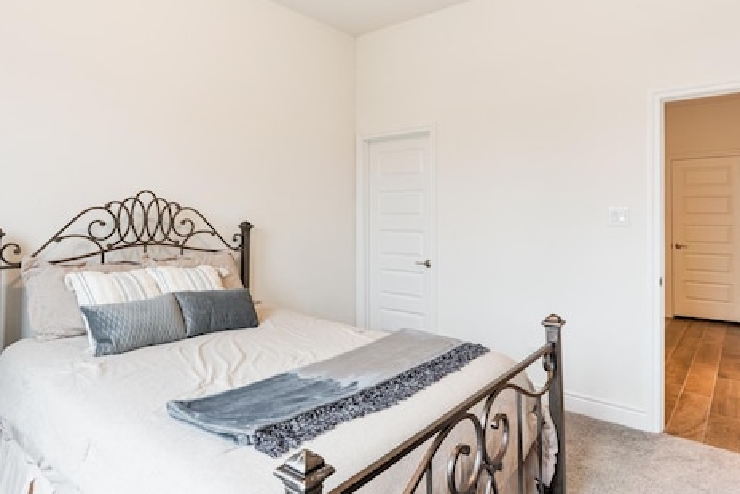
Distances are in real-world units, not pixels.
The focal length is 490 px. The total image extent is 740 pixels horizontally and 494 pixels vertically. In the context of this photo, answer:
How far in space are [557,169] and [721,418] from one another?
75.7 inches

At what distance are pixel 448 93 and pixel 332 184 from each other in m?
1.25

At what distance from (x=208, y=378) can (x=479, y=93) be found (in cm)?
296

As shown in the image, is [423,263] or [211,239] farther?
[423,263]

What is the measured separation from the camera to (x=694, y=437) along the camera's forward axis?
3.14 m

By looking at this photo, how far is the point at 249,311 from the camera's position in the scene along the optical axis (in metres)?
2.75

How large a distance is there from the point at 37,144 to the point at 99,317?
1.08 metres

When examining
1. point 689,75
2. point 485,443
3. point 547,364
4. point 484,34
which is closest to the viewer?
point 485,443

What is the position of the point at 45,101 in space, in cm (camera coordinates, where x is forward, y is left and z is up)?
(251, 176, 79)

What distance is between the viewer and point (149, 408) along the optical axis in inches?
62.4

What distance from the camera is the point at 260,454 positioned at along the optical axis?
1.30m

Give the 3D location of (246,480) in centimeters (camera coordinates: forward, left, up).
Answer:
(120, 30, -56)

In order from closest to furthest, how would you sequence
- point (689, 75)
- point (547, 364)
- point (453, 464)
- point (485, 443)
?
point (453, 464)
point (485, 443)
point (547, 364)
point (689, 75)

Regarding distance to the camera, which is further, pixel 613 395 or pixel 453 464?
pixel 613 395

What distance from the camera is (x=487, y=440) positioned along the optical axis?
5.79 ft

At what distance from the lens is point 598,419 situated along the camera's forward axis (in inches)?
134

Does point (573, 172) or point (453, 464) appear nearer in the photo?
point (453, 464)

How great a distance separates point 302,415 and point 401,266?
2.98 meters

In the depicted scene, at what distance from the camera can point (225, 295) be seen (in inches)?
106

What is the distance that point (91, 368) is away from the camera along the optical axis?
1917 mm

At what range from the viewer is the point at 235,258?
3.48m

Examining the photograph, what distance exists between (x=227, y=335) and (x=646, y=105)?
2.87 metres

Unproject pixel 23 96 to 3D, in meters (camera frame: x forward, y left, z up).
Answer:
(2.42, 1.82, 0.79)
